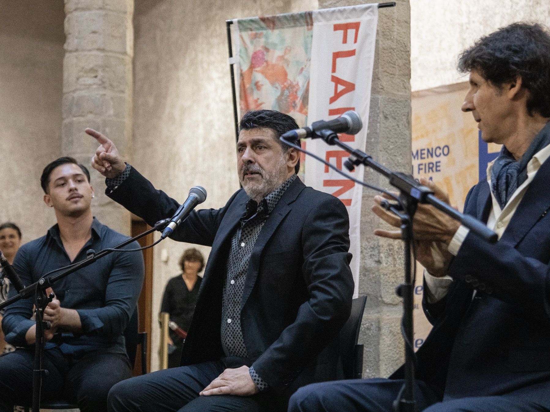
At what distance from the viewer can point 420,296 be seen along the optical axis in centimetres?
535

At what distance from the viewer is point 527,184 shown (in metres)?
1.98

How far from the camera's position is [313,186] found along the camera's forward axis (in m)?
3.68

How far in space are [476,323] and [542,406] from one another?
0.29 meters

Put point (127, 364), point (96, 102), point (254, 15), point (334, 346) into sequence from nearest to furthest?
point (334, 346) → point (127, 364) → point (96, 102) → point (254, 15)

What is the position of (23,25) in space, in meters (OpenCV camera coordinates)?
(-3.25, -2.33, 9.58)

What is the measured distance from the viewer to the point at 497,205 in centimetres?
208

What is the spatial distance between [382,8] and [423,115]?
1747 mm

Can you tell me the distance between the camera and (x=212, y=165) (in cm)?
851

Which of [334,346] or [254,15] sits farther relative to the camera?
[254,15]

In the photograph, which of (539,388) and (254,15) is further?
(254,15)

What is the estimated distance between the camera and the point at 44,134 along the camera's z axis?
31.6 feet

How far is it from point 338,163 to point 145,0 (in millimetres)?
6857

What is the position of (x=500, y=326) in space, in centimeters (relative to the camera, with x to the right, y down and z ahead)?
(59, 32, 192)

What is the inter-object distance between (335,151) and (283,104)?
42 centimetres

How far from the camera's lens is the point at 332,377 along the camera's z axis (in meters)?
2.60

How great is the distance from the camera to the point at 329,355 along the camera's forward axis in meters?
2.61

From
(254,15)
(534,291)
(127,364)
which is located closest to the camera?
(534,291)

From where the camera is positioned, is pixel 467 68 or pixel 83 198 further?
pixel 83 198

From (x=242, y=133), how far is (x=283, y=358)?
93 centimetres

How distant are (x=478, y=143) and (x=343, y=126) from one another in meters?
3.34

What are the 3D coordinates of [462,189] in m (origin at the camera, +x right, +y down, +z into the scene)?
(1.33, -0.11, 5.21)

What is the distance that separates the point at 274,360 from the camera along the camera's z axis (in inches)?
94.7
